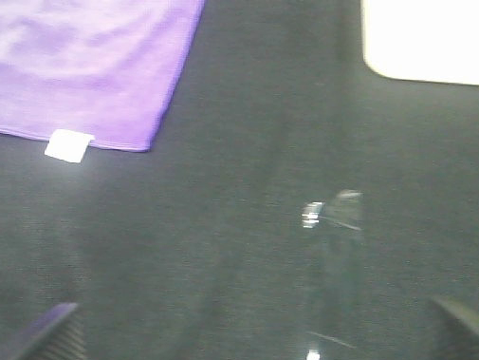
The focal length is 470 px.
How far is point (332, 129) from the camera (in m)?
0.437
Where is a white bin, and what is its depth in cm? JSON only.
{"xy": [458, 37], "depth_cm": 50.9}
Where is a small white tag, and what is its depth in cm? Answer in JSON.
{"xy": [68, 144], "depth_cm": 41.9}
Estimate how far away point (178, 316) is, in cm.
33.7
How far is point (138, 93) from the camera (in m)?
0.456
